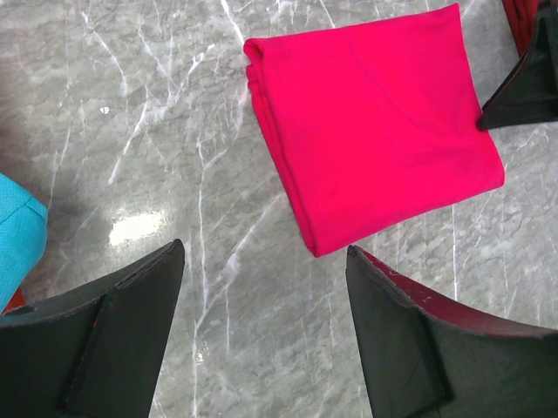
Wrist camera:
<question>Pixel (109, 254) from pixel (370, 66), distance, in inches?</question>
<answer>12.7 inches</answer>
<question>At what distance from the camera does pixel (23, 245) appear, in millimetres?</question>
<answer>184 millimetres</answer>
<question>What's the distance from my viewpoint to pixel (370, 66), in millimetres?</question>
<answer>368 millimetres</answer>
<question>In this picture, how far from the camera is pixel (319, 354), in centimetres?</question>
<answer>33.5 centimetres</answer>
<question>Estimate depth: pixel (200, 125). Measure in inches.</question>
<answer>12.8 inches</answer>
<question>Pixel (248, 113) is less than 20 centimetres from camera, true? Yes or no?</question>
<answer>no</answer>
